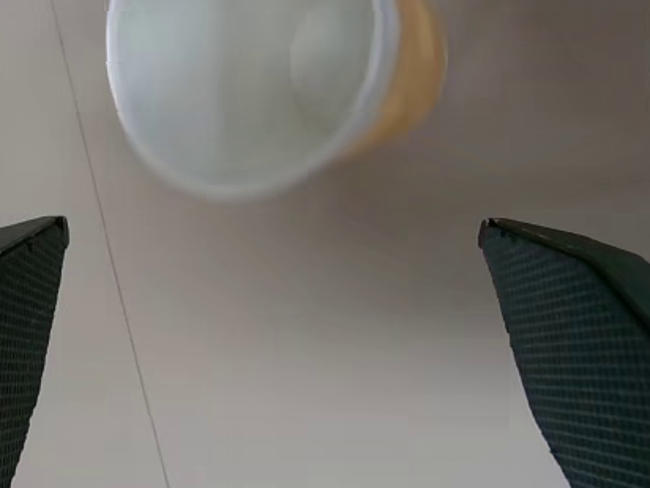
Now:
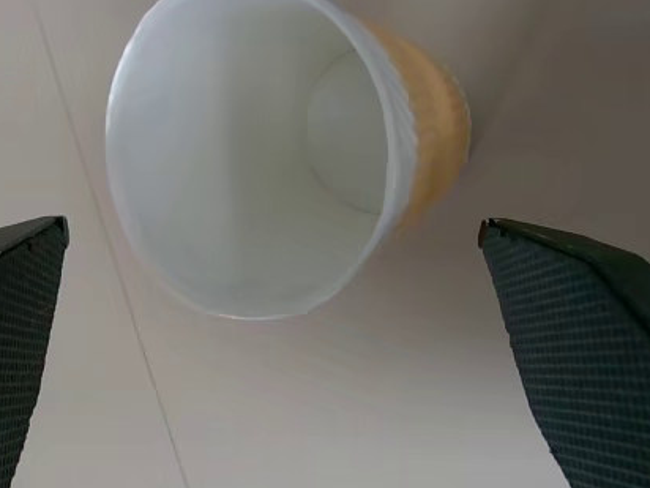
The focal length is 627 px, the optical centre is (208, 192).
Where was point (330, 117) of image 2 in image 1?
[316, 60]
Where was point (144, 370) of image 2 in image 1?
[116, 310]
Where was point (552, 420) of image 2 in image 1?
on the gripper
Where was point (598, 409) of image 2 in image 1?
on the gripper
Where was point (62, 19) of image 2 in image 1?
out of view
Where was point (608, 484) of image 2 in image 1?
on the gripper
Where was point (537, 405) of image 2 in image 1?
on the gripper
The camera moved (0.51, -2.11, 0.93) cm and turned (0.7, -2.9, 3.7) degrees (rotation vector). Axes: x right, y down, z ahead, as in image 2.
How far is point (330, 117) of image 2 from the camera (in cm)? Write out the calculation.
Match in image 1: (316, 60)
Lens distortion: small
With the camera's turn undone = (316, 60) rotated by (-0.7, 2.9, -3.7) degrees = (340, 59)
Shift in y = 59 - 117 = -58 px
Pixels from centre = 59 - 192 = -133 px
Depth = (focal length · move down - pixels from centre · move ahead) / shift = (627 · (-2.11) - (-133) · 0.93) / (-58) = (-1322.97 - (-123.69)) / (-58) = -1199.28 / (-58) = 20.7 cm
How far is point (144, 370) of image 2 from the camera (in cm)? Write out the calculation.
Match in image 1: (116, 310)
Lens distortion: small
With the camera's turn undone = (116, 310) rotated by (-0.7, 2.9, -3.7) degrees = (156, 322)
Shift in y = 322 - 370 = -48 px
Pixels from centre = 322 - 192 = 130 px
Depth = (focal length · move down - pixels from centre · move ahead) / shift = (627 · (-2.11) - 130 · 0.93) / (-48) = (-1322.97 - 120.9) / (-48) = -1443.87 / (-48) = 30.1 cm
